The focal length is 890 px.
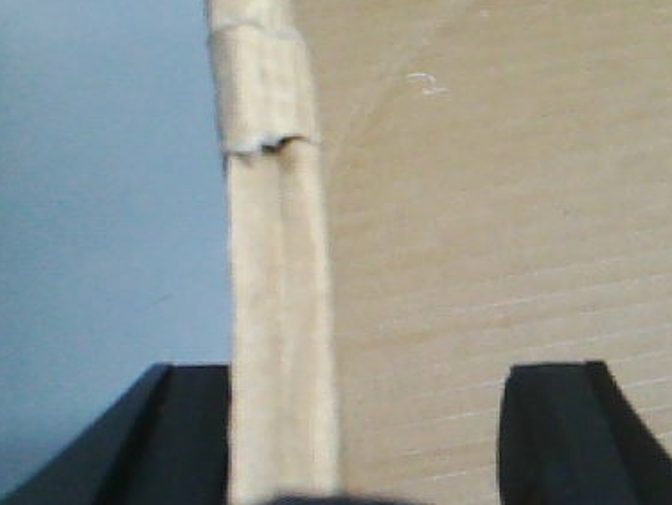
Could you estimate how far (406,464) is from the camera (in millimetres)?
267

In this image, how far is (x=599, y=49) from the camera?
0.322 metres

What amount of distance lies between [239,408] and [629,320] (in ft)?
0.724

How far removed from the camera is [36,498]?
7.8cm

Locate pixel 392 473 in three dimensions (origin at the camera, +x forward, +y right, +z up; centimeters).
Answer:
(26.3, 1.6, -6.3)

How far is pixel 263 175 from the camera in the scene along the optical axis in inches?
3.96

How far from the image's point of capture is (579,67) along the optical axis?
31.8cm

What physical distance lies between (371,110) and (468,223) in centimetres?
5.4

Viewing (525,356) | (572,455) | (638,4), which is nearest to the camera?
(572,455)

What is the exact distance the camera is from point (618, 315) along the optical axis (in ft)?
0.939

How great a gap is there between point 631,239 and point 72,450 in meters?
0.242

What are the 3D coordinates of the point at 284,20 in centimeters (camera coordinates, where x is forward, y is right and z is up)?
(10.6, -0.6, 2.8)

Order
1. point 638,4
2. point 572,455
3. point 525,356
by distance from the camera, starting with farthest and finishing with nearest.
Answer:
point 638,4 → point 525,356 → point 572,455

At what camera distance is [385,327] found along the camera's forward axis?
286 mm

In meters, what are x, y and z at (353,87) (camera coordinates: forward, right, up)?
(0.314, 0.006, 0.059)

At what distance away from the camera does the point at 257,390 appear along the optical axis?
0.300 ft

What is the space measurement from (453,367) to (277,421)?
0.196 metres

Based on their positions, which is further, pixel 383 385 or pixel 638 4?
pixel 638 4

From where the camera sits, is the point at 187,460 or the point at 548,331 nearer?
the point at 187,460

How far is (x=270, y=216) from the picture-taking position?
9.9 centimetres

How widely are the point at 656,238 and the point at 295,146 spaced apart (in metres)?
0.220

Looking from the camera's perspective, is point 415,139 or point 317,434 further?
point 415,139

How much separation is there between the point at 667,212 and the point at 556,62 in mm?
68
